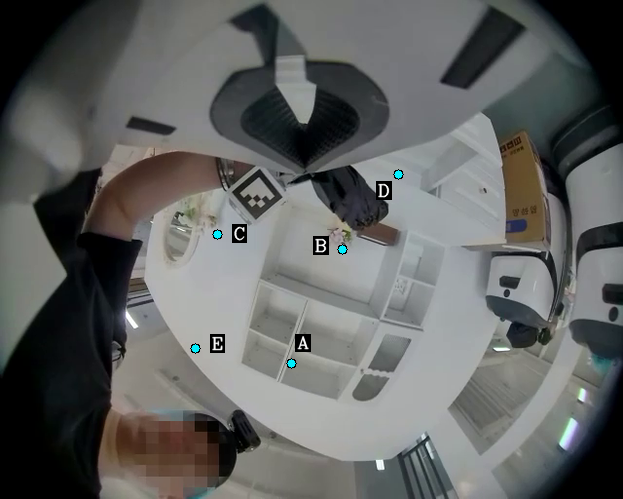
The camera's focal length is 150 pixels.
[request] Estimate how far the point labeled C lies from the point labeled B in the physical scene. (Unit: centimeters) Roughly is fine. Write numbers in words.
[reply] Ninety-nine centimetres.
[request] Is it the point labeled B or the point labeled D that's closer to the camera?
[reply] The point labeled D.
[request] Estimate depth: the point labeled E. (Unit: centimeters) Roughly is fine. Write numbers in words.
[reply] One hundred thirteen centimetres.
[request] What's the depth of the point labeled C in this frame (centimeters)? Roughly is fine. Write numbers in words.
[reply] One hundred nine centimetres.
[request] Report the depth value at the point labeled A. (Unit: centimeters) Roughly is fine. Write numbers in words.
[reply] Ninety-six centimetres.
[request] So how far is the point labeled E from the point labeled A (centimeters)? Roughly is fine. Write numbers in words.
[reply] One hundred eight centimetres.
